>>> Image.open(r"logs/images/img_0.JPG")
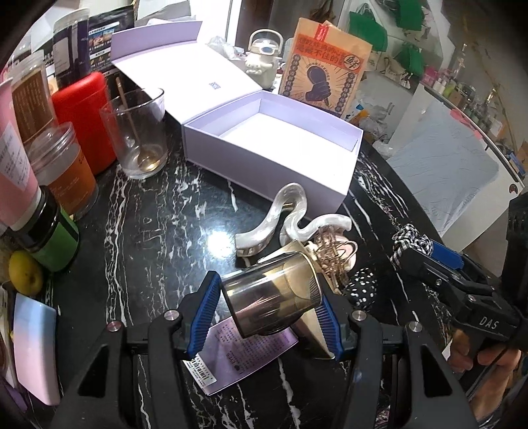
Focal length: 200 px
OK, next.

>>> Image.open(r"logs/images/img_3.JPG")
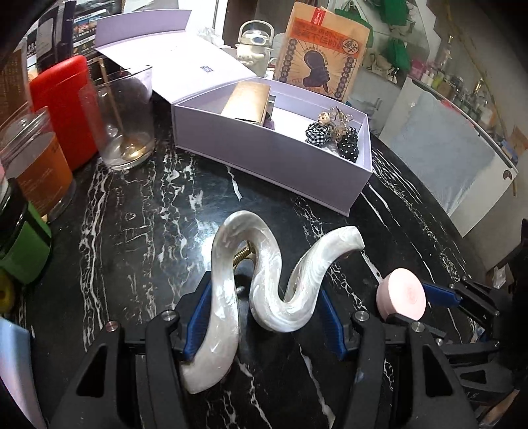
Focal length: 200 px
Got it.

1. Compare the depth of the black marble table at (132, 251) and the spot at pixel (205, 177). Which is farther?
The spot at pixel (205, 177) is deeper.
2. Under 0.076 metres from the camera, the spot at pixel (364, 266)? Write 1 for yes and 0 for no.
0
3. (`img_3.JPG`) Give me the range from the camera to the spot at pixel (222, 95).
Roughly 0.257 metres from the viewpoint.
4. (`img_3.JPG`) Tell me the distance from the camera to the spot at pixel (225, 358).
Looks like 0.069 metres.
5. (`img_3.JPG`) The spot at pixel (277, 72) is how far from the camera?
That's 0.308 metres.
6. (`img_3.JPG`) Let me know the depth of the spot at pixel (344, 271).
I'd say 0.160 metres.
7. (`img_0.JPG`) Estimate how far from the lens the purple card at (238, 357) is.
Its depth is about 0.133 metres.
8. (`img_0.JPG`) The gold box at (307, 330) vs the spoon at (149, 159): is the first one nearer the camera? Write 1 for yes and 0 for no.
1
